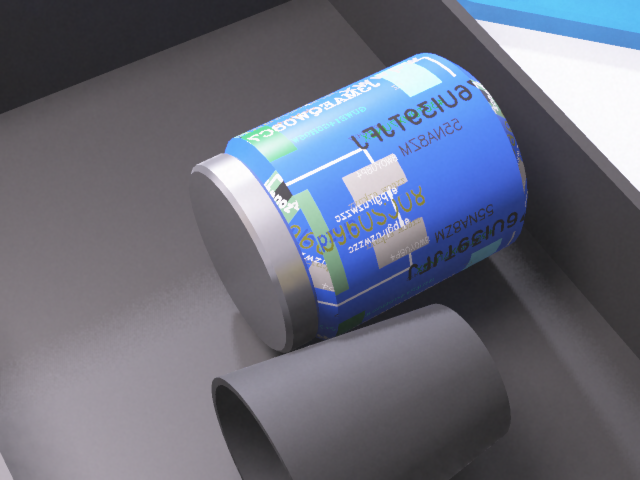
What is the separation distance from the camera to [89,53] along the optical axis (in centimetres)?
55.8

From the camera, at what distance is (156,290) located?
500 mm

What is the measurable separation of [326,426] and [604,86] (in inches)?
11.19

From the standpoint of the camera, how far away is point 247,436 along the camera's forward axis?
1.450ft

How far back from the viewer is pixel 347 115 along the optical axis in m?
0.44

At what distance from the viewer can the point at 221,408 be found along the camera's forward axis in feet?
1.42

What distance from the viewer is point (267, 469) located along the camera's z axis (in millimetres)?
444

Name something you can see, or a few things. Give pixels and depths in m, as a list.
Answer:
- cup (367,404): 0.388 m

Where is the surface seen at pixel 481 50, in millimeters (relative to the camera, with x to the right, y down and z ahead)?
(69, -81, 496)

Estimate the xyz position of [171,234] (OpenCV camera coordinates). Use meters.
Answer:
(-0.067, -0.002, 0.518)

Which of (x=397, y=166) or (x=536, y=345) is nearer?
(x=397, y=166)

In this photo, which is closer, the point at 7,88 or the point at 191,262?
the point at 191,262

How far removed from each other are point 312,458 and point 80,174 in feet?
0.72

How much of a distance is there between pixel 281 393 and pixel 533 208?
178 mm

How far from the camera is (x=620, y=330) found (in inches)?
19.34

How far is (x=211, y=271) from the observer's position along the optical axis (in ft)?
1.66

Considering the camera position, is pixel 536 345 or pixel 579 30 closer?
pixel 536 345

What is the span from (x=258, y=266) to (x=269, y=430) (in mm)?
75
